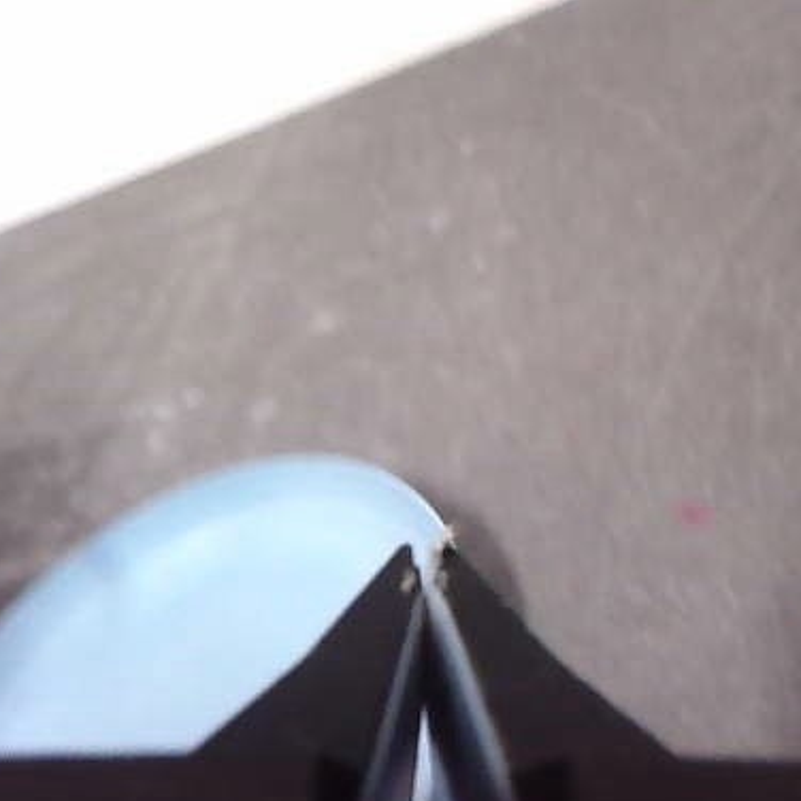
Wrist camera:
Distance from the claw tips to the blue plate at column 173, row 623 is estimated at 247 millimeters.
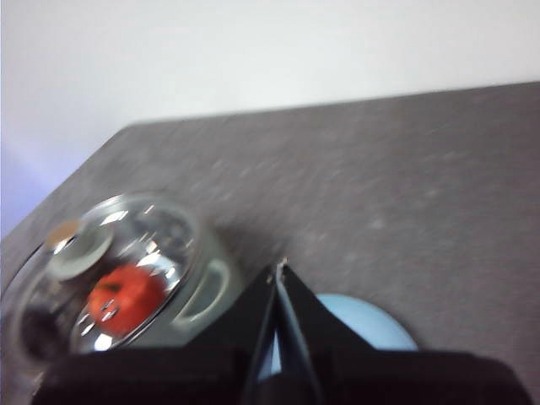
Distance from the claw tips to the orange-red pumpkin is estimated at 325 millimeters.
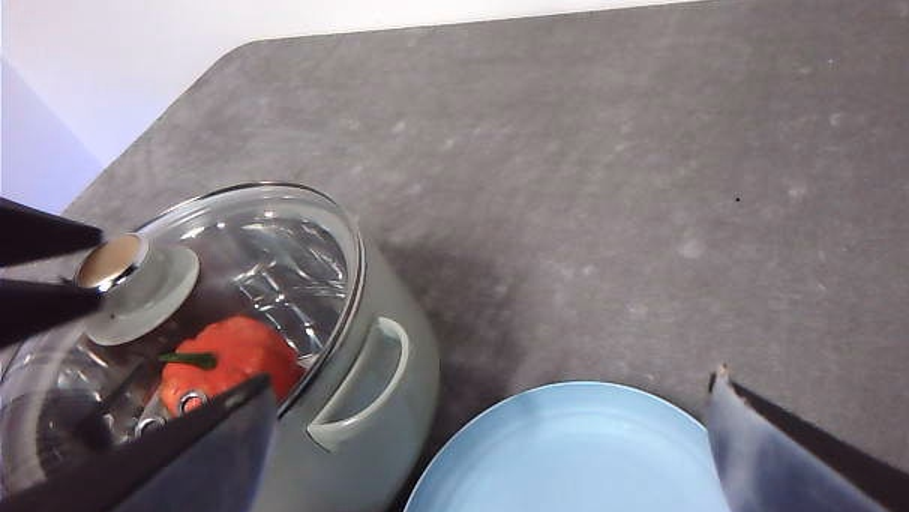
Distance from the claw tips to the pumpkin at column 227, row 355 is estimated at 322 millimeters.
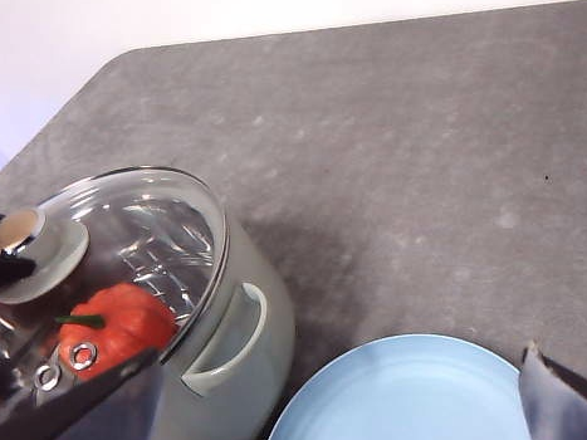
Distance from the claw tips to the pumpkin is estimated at 309 millimeters.
